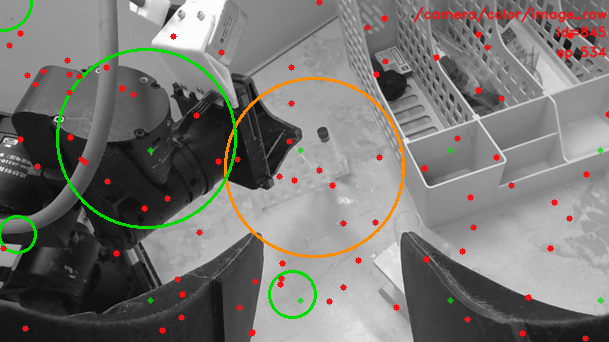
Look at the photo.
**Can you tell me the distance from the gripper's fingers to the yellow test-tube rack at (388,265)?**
18.1 centimetres

